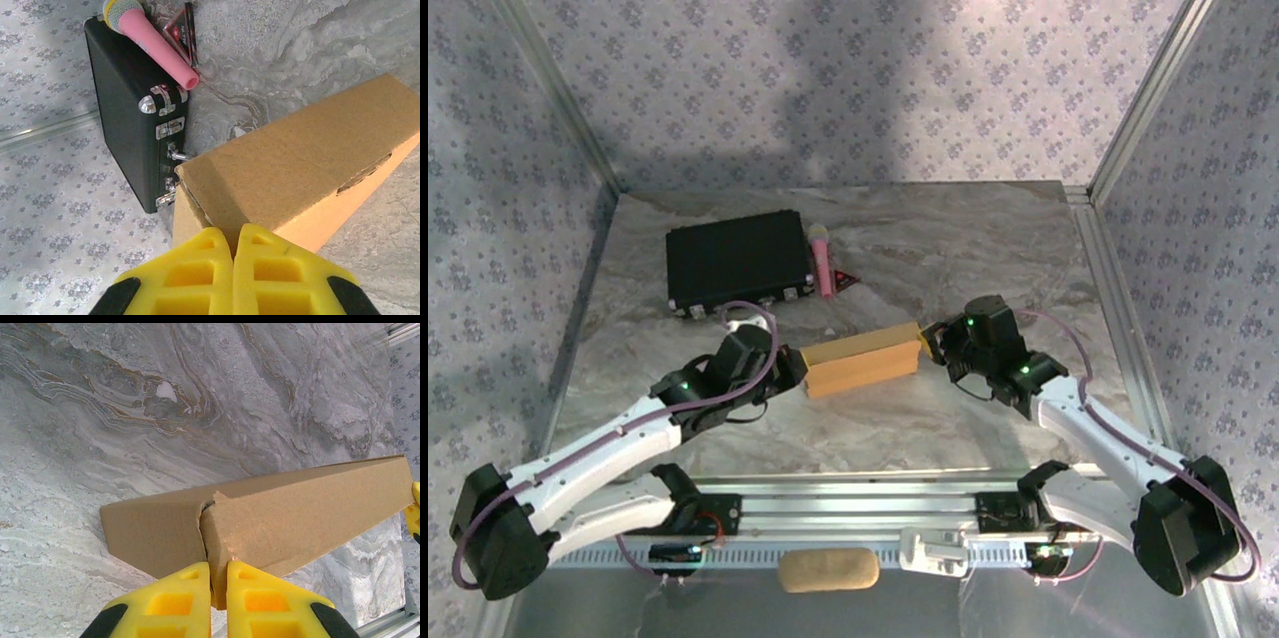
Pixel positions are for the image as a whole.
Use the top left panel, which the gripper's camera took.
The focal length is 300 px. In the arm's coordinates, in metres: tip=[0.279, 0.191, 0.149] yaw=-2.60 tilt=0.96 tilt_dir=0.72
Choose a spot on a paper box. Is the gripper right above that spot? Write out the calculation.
Paper box: pixel (307, 153)
Where the gripper would land: (302, 200)
Offset right in the picture ~ -0.014 m
Offset up in the picture ~ 0.004 m
Picture right, in the arm's axes = (cos(yaw), sin(yaw)) = (cos(-2.60), sin(-2.60)) = (-0.857, -0.516)
Picture up, in the arm's axes = (-sin(yaw), cos(yaw)) = (0.516, -0.857)
Move = offset right * picture right + offset up * picture up = -0.014 * (-0.857, -0.516) + 0.004 * (0.516, -0.857) = (0.014, 0.004) m
Goal = tip + move = (0.279, 0.191) + (0.014, 0.004) = (0.293, 0.195) m
Length of the move = sqrt(0.014**2 + 0.004**2) = 0.015 m
Lined up (within 0.02 m)? 0.015 < 0.02, so yes
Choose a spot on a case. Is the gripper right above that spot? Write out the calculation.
Case: pixel (130, 115)
Where the gripper would land: (302, 200)
Offset right in the picture ~ -0.309 m
Offset up in the picture ~ -0.121 m (measured in the arm's xy plane; from this camera angle, the point appears above the landing spot)
Picture right, in the arm's axes = (cos(yaw), sin(yaw)) = (cos(-2.60), sin(-2.60)) = (-0.857, -0.516)
Picture up, in the arm's axes = (-sin(yaw), cos(yaw)) = (0.516, -0.857)
Move = offset right * picture right + offset up * picture up = -0.309 * (-0.857, -0.516) + (-0.121) * (0.516, -0.857) = (0.202, 0.263) m
Goal = tip + move = (0.279, 0.191) + (0.202, 0.263) = (0.481, 0.454) m
Length of the move = sqrt(0.202**2 + 0.263**2) = 0.332 m
Lined up (within 0.02 m)? 0.332 >= 0.02, so no
